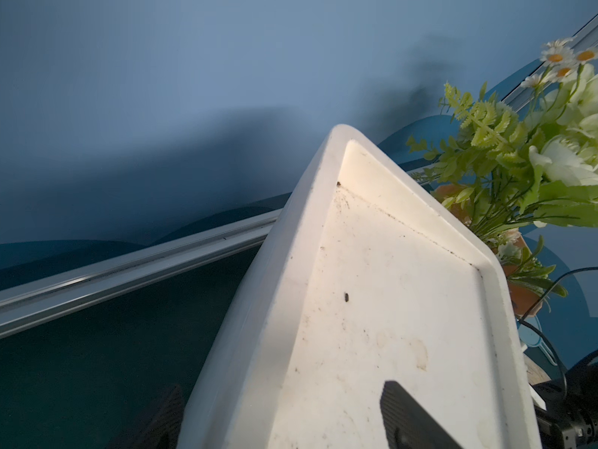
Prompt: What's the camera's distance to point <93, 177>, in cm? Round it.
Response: Somewhere near 21 centimetres.

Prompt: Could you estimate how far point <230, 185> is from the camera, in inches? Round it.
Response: About 13 inches.

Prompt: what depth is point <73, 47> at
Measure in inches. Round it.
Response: Approximately 6 inches.

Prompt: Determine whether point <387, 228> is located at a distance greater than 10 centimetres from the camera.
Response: Yes

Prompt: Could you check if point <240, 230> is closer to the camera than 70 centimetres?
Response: Yes

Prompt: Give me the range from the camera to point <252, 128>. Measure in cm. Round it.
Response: Estimated at 27 centimetres.

